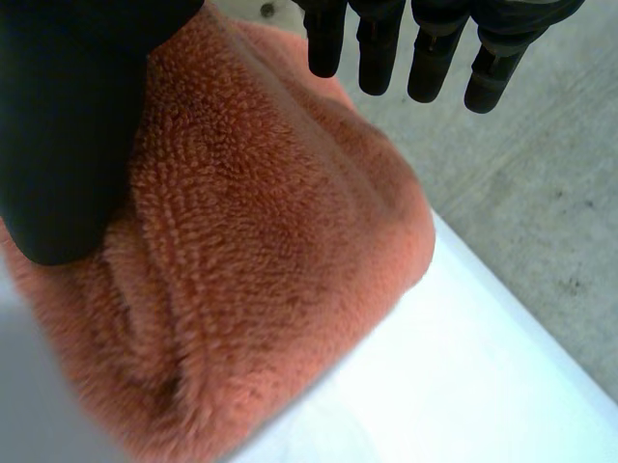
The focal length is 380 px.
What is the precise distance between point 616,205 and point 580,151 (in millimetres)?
91

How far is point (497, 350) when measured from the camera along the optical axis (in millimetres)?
314

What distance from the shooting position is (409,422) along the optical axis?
0.543 ft

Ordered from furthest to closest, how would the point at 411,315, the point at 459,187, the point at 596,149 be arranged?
the point at 459,187 > the point at 596,149 > the point at 411,315

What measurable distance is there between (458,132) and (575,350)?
15.07 inches

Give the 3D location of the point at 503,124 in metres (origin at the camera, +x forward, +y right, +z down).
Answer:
(0.616, 0.323, -0.169)

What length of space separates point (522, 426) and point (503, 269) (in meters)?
0.41

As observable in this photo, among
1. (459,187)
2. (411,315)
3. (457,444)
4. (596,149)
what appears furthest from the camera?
(459,187)

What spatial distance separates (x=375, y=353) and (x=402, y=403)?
25mm

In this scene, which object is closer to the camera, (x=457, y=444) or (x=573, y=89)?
(x=457, y=444)

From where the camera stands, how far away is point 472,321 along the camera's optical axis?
326mm

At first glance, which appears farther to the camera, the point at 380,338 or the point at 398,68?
the point at 398,68

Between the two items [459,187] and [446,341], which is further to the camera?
[459,187]

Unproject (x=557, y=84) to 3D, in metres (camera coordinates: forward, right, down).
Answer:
(0.576, 0.385, -0.220)

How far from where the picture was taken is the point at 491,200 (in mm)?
620

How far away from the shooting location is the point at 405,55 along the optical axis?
0.72m

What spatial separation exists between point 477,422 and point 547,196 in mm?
489

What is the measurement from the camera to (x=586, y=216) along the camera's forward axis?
1.792 feet

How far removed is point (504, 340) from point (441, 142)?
1.357ft

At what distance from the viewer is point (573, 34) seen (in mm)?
568

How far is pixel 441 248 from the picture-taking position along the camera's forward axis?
0.47 meters

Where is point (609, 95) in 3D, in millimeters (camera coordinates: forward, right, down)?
(539, 435, -190)

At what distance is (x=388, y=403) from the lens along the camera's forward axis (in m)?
0.17
